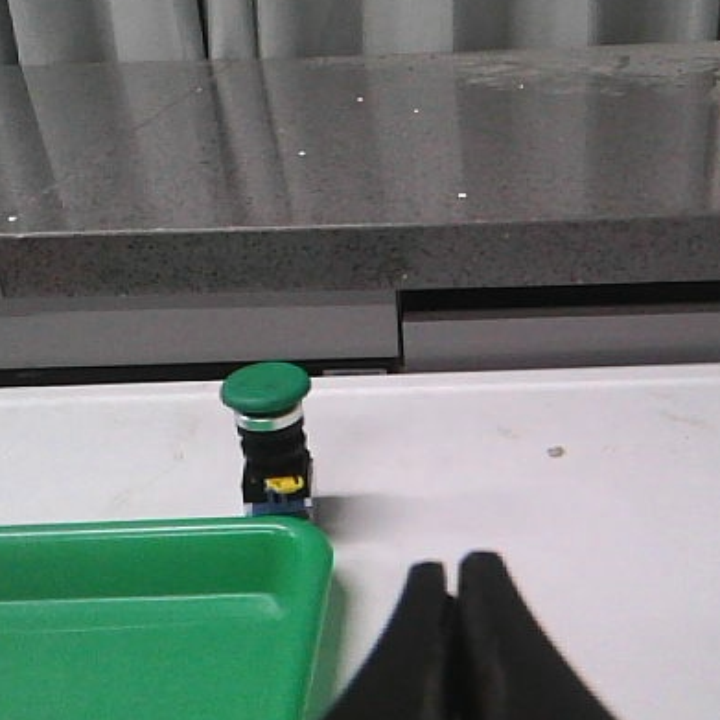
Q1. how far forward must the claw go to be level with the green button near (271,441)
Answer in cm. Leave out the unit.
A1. 25.7

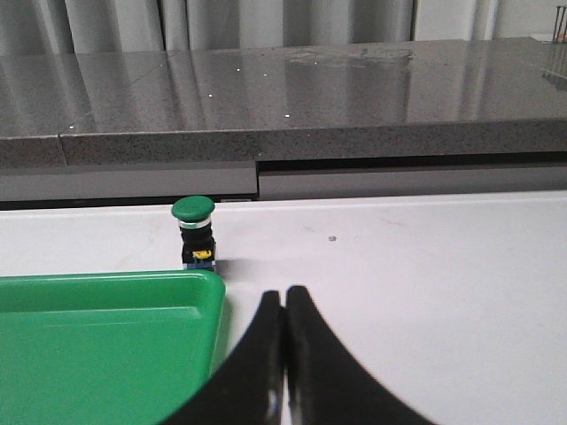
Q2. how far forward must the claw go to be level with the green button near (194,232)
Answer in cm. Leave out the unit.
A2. 25.8

